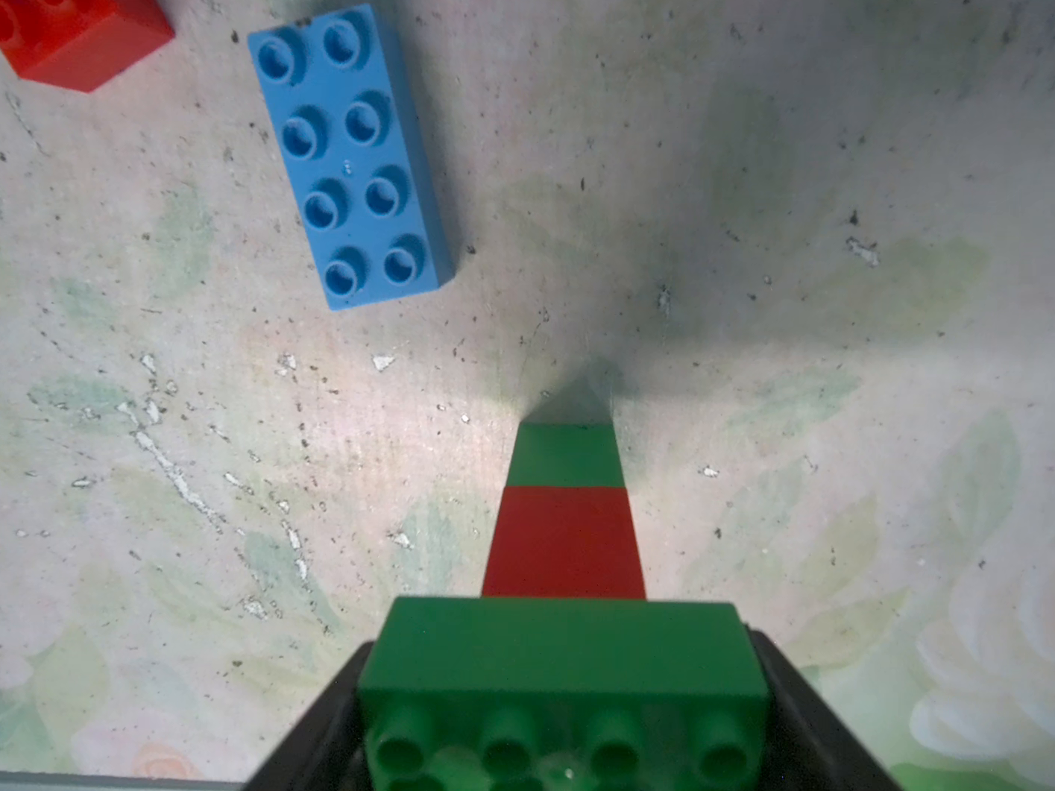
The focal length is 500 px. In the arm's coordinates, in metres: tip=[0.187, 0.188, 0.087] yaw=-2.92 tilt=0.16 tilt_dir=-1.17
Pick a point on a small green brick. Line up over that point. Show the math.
Small green brick: pixel (567, 454)
Where the gripper would land: (552, 654)
Error right in the picture ≈ 0.002 m
Error up in the picture ≈ 0.010 m
Picture right, in the arm's axes = (cos(yaw), sin(yaw)) = (cos(-2.92), sin(-2.92)) = (-0.976, -0.220)
Picture up, in the arm's axes = (-sin(yaw), cos(yaw)) = (0.220, -0.976)
Move = error right × picture right + error up × picture up = 0.002 × (-0.976, -0.220) + 0.010 × (0.220, -0.976) = (0.000, -0.010) m
Target = tip + move = (0.187, 0.188) + (0.000, -0.010) = (0.187, 0.178) m
Length of the move = √(0.000² + (-0.010)²) = 0.010 m
Lined up before moving (within 0.02 m)? 0.010 < 0.02, so yes
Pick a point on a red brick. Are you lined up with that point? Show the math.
Red brick: pixel (564, 540)
Where the gripper would land: (552, 654)
Error right in the picture ≈ 0.002 m
Error up in the picture ≈ 0.007 m
Picture right, in the arm's axes = (cos(yaw), sin(yaw)) = (cos(-2.92), sin(-2.92)) = (-0.976, -0.220)
Picture up, in the arm's axes = (-sin(yaw), cos(yaw)) = (0.220, -0.976)
Move = error right × picture right + error up × picture up = 0.002 × (-0.976, -0.220) + 0.007 × (0.220, -0.976) = (0.000, -0.007) m
Target = tip + move = (0.187, 0.188) + (0.000, -0.007) = (0.187, 0.181) m
Length of the move = √(0.000² + (-0.007)²) = 0.007 m
Lined up (within 0.02 m)? 0.007 < 0.02, so yes
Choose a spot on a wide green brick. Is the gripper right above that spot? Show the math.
Wide green brick: pixel (564, 650)
Where the gripper would land: (552, 654)
Error right in the picture ≈ 0.002 m
Error up in the picture ≈ 0.016 m
Picture right, in the arm's axes = (cos(yaw), sin(yaw)) = (cos(-2.92), sin(-2.92)) = (-0.976, -0.220)
Picture up, in the arm's axes = (-sin(yaw), cos(yaw)) = (0.220, -0.976)
Move = error right × picture right + error up × picture up = 0.002 × (-0.976, -0.220) + 0.016 × (0.220, -0.976) = (0.002, -0.016) m
Target = tip + move = (0.187, 0.188) + (0.002, -0.016) = (0.189, 0.172) m
Length of the move = √(0.002² + (-0.016)²) = 0.016 m
Lined up (within 0.02 m)? 0.016 < 0.02, so yes
